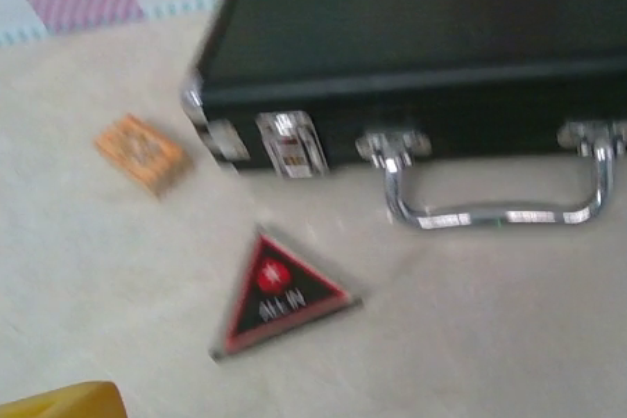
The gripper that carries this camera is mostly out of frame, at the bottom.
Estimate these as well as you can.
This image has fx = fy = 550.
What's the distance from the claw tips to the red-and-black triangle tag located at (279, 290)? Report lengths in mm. around 164mm
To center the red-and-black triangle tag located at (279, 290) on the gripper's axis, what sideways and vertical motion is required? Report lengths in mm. 51mm left; 73mm down
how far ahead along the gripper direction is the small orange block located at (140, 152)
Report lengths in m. around 0.224m
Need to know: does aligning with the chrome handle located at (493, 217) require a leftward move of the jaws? no
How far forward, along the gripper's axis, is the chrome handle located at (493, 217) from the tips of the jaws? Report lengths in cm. around 15.7cm
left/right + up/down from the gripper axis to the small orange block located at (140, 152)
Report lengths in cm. 14.3cm left; 3.9cm down
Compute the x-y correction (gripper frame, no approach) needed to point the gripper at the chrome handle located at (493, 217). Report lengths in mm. 48mm right; 46mm down
